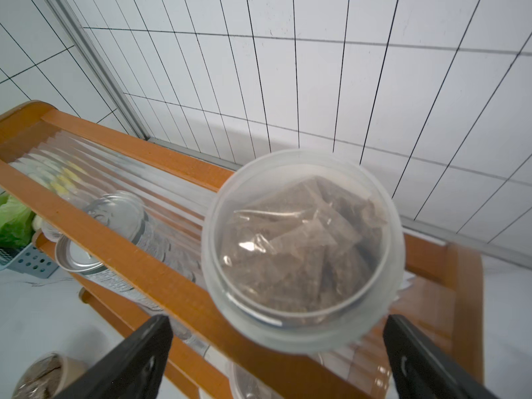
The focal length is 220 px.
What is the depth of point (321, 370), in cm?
10.4
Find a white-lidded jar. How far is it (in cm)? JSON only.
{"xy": [324, 329], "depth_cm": 6.8}
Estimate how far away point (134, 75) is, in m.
0.594
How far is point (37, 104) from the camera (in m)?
0.288
